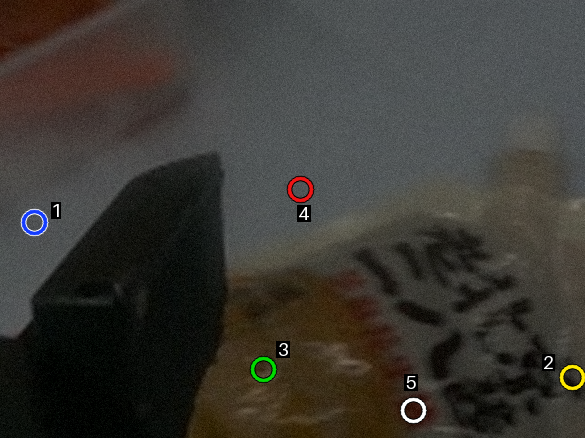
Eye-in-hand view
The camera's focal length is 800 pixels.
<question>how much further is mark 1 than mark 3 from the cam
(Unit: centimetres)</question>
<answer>I'd say 6.0 centimeters.</answer>
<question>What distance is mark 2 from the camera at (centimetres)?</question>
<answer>Roughly 18.6 centimeters.</answer>
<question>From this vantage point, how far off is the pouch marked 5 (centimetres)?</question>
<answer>I'd estimate 17.6 centimeters.</answer>
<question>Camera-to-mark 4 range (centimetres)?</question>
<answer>It's about 24.3 centimeters away.</answer>
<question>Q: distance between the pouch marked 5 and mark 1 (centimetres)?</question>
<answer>I get 12.9 centimeters.</answer>
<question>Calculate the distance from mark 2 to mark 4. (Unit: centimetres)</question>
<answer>9.7 centimeters or so.</answer>
